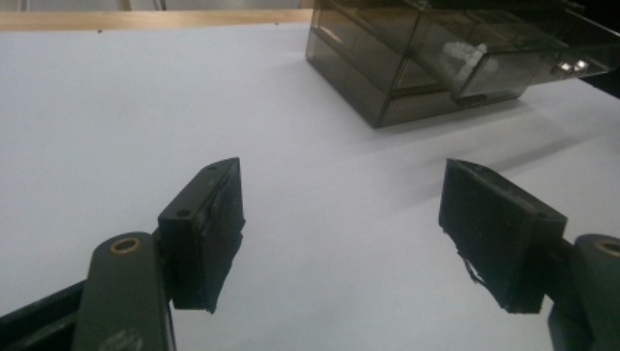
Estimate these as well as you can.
<question>Please tell me the depth of the box located at column 440, row 60 as seen from the camera.</question>
<answer>Approximately 21.6 cm.</answer>
<question>Quick one: depth of point column 215, row 127?</question>
<answer>It's 24.9 cm away.</answer>
<question>I want to know how far point column 547, row 106 is from the camera.</question>
<answer>Maybe 39.5 cm.</answer>
<question>I'd like the distance from the camera to point column 307, row 145.</question>
<answer>About 25.4 cm from the camera.</answer>
<question>Check the photo: how much farther is point column 196, row 78 than point column 59, row 193?</question>
<answer>Point column 196, row 78 is 11.1 cm farther back.</answer>
<question>Which is farther away in this picture, point column 451, row 247 or point column 383, row 322?</question>
<answer>Point column 451, row 247 is further.</answer>
<question>Could you work out the distance between point column 196, row 78 and the box located at column 440, row 60?</question>
<answer>Straight line: 21.1 cm.</answer>
